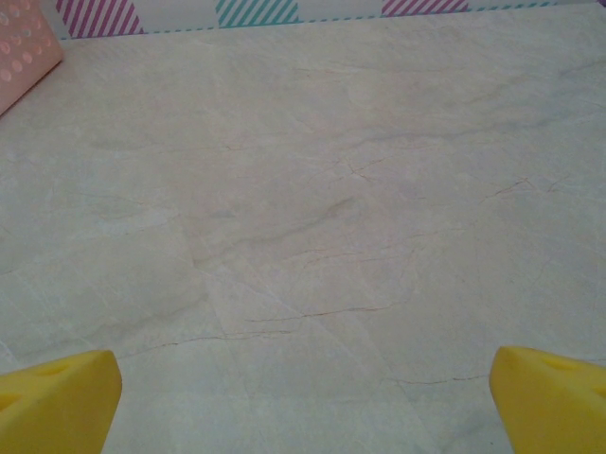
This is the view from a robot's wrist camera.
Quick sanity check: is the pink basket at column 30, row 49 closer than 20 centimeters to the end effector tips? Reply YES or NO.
NO

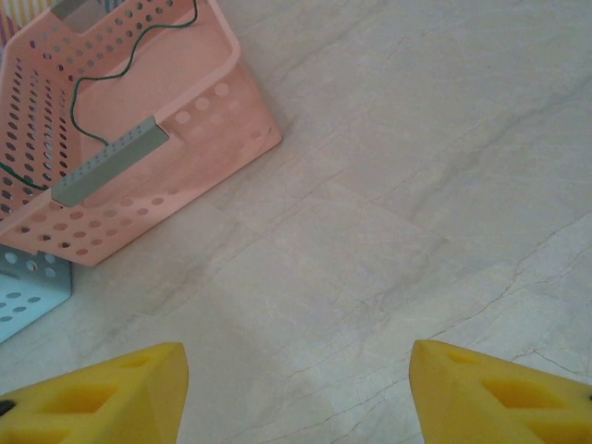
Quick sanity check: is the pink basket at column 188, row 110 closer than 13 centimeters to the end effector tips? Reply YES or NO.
NO

